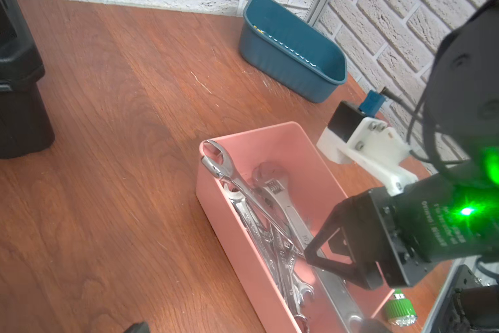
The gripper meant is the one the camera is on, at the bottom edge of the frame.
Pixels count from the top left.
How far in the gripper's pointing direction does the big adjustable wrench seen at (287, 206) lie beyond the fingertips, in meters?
Close to 0.208 m.
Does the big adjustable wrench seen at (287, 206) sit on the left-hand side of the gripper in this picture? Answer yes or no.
no
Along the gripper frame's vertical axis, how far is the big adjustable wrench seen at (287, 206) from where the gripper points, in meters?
You'd move 0.061 m down.
